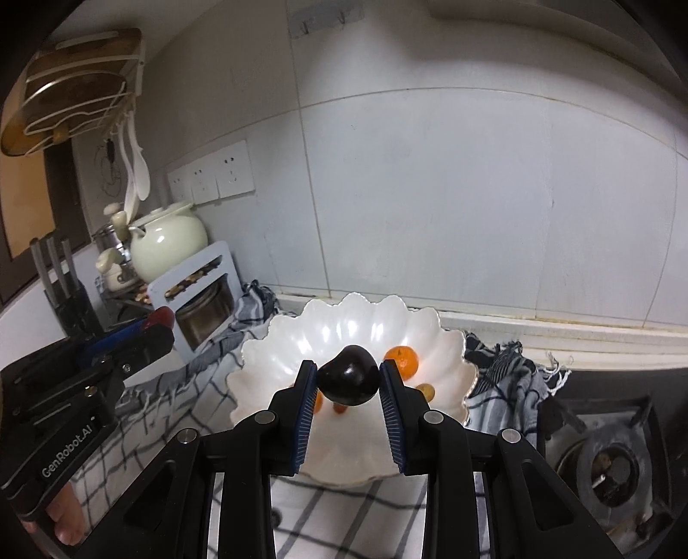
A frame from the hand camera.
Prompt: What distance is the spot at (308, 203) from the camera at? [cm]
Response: Its depth is about 38.0 centimeters.

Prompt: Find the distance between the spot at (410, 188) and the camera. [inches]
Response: 12.4 inches, roughly.

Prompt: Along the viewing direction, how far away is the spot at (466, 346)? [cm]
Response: Approximately 34.1 centimeters.

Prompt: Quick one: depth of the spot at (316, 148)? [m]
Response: About 0.329 meters from the camera.

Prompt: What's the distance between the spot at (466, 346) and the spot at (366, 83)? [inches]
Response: About 14.9 inches.

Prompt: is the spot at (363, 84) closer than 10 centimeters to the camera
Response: no

